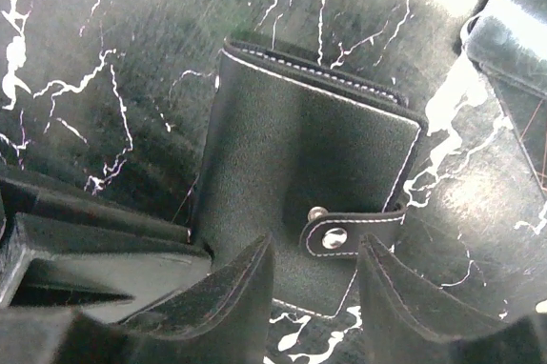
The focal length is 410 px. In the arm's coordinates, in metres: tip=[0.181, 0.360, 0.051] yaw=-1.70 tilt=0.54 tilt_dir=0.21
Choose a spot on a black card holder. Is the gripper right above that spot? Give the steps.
Black card holder: pixel (314, 133)
Spot straight below the gripper: (320, 227)
Error right in the picture ≈ -0.004 m
Error up in the picture ≈ 0.036 m
Picture right, in the arm's axes = (cos(yaw), sin(yaw)) = (cos(-1.70), sin(-1.70)) = (-0.129, -0.992)
Picture up, in the arm's axes = (-sin(yaw), cos(yaw)) = (0.992, -0.129)
Move = error right × picture right + error up × picture up = -0.004 × (-0.129, -0.992) + 0.036 × (0.992, -0.129) = (0.036, -0.001) m
Target = tip + move = (0.181, 0.360) + (0.036, -0.001) = (0.217, 0.359) m
Length of the move = √(0.036² + (-0.001)²) = 0.036 m
Lined up (within 0.02 m)? 0.036 ≥ 0.02, so no
